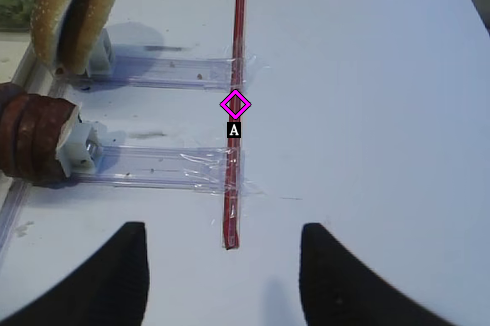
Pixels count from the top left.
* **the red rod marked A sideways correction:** Right by 1 centimetre.
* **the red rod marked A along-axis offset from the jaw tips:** 25 centimetres.
